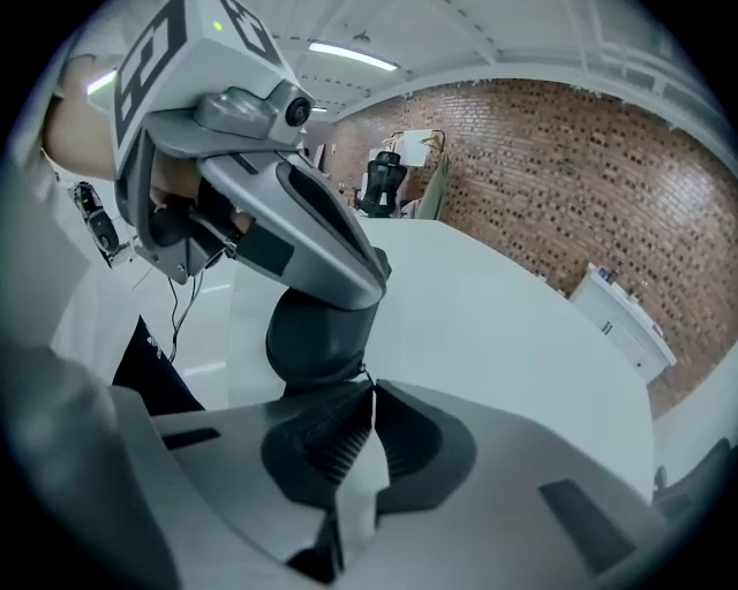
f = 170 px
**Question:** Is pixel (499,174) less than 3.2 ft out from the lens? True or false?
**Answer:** false

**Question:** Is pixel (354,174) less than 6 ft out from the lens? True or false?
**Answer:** false

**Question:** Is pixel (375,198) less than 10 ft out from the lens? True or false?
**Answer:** true

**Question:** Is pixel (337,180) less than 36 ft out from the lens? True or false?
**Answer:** true

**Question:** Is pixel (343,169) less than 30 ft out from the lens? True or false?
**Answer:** true

